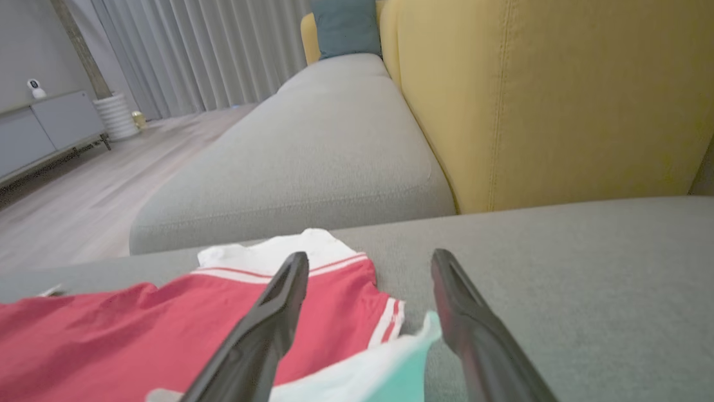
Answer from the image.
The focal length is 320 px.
In the depth comparison of the surface at column 711, row 52 and the surface at column 396, row 338, the closer one is the surface at column 396, row 338.
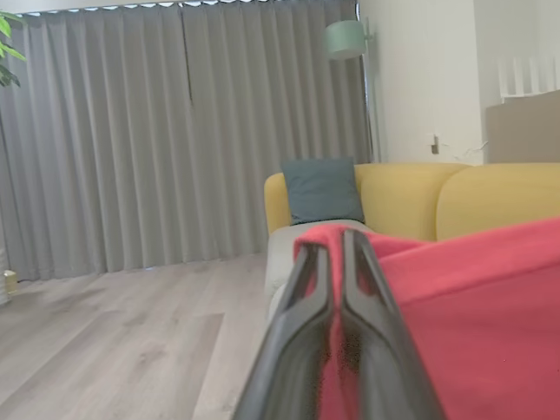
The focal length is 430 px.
In the depth comparison of the surface at column 398, row 154 and the surface at column 190, row 151, the closer one is the surface at column 398, row 154.
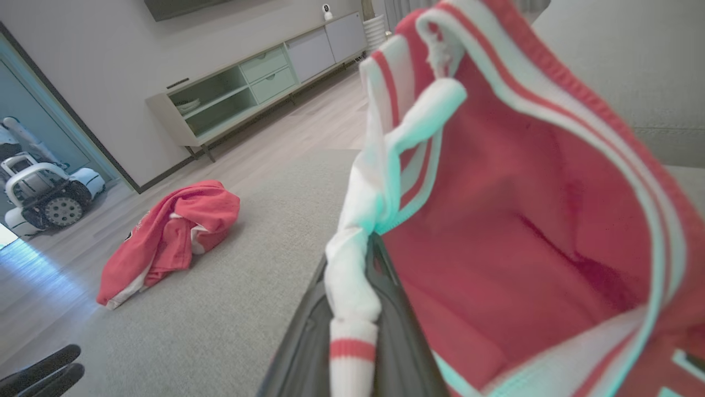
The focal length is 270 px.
In the depth comparison of the surface at column 223, row 37 and the surface at column 151, row 345, the closer one is the surface at column 151, row 345.
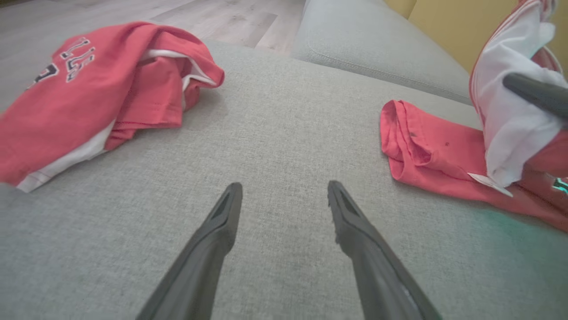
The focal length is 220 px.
In the depth comparison of the surface at column 52, row 117 and the surface at column 116, row 300, the closer one is the surface at column 116, row 300.
